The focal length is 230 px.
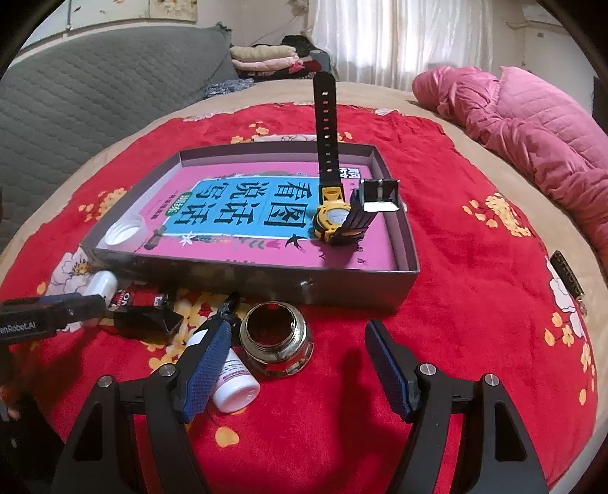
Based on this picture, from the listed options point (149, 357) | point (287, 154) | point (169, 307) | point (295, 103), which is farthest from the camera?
point (295, 103)

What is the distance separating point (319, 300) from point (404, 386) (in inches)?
3.54

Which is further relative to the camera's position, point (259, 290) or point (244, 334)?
point (259, 290)

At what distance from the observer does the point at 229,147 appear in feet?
0.99

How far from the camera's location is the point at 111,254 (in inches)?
6.05

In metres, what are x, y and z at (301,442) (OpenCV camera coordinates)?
(0.001, 0.095, 0.096)

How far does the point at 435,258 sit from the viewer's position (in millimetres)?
182

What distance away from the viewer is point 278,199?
9.29 inches

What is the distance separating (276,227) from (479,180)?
1.161 feet

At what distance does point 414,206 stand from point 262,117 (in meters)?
0.42

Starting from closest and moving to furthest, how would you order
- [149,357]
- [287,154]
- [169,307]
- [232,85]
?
[149,357] < [169,307] < [287,154] < [232,85]

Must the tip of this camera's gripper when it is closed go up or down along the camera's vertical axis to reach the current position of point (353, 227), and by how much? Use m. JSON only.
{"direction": "up", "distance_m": 0.058}

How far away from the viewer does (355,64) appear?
1864 millimetres

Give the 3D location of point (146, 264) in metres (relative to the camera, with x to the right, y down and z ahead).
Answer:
(-0.117, 0.003, 0.152)

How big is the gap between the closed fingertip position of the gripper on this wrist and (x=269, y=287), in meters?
0.03

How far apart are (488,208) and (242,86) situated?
4.884 feet

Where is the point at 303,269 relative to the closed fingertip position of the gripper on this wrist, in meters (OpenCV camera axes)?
(0.001, -0.032, 0.001)

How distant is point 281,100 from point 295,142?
58.1 centimetres

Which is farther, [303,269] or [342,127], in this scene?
[342,127]

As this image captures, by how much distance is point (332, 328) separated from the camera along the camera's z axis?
0.475 ft

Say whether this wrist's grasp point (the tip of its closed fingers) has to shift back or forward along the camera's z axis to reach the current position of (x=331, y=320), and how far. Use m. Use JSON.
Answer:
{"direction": "forward", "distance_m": 0.020}

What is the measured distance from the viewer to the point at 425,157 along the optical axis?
32.9 cm

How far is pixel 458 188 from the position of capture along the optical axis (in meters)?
0.27

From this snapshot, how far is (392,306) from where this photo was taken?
0.484 feet

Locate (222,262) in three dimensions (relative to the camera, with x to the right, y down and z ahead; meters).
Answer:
(-0.046, 0.001, 0.136)

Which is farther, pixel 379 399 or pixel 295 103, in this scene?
pixel 295 103

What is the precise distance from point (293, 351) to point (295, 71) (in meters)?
1.96
